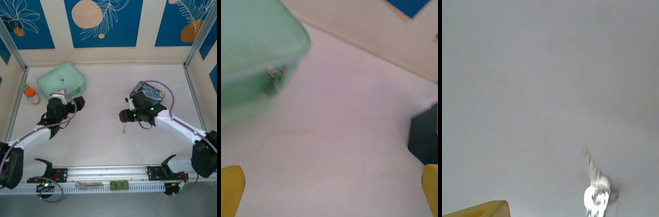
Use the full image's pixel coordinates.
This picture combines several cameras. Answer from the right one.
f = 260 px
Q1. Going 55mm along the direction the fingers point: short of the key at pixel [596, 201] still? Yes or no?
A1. yes

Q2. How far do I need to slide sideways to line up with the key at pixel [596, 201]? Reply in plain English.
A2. For the fingers to line up with the key at pixel [596, 201], the hand should shift 9mm to the right.

